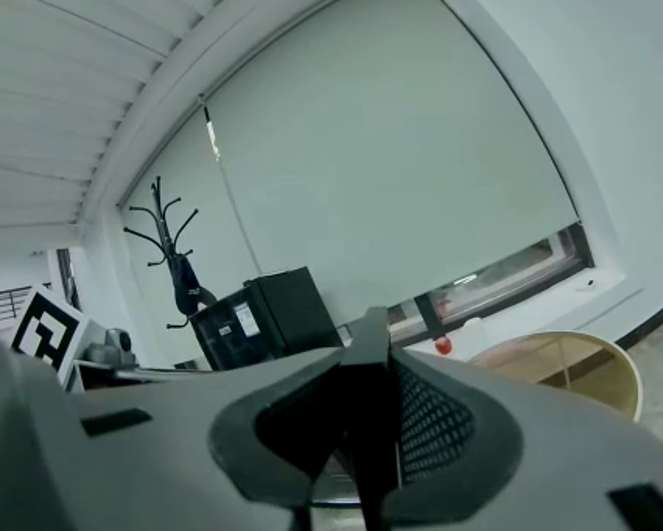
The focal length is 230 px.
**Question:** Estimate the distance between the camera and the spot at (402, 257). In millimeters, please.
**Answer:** 1128mm

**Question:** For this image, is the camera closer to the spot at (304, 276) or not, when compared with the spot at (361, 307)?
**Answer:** Yes

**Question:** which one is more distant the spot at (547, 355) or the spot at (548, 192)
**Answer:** The spot at (548, 192)

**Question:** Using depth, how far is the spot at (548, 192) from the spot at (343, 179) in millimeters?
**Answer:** 1036mm

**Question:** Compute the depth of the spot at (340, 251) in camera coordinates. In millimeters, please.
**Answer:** 1264mm

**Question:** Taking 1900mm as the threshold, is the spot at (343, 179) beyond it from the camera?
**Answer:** No

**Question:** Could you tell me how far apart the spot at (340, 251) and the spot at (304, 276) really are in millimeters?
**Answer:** 275mm

